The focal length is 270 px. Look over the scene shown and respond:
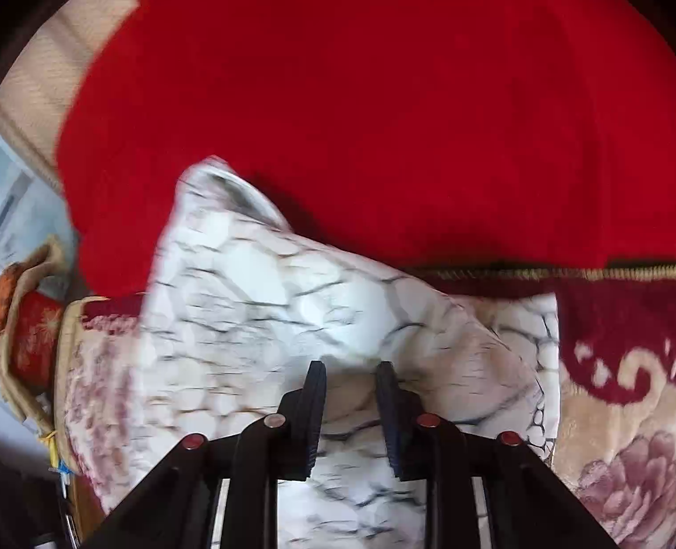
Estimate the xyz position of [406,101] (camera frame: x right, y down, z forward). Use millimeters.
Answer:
(41, -108, 140)

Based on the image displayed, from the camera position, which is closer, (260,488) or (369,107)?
(260,488)

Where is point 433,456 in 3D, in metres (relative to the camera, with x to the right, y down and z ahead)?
(0.025, 0.048, 0.058)

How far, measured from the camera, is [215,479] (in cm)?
5.5

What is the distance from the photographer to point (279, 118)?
0.530ft

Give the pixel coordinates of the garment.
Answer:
(262, 313)

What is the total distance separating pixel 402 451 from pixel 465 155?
166mm

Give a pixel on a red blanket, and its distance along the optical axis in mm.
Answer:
[386,118], 148 mm

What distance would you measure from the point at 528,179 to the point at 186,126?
0.853ft

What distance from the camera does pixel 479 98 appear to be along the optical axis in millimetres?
128

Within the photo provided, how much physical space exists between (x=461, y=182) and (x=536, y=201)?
5.7 centimetres

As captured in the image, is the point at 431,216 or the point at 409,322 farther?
the point at 431,216

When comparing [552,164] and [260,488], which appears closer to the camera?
[260,488]

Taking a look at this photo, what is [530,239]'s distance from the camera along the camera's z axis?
157mm

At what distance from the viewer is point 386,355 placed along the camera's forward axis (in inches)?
4.56

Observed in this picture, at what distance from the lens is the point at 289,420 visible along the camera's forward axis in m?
0.08

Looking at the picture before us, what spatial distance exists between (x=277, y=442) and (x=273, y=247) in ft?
0.28

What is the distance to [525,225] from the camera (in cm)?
15.4

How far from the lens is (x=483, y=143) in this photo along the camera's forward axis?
0.14m
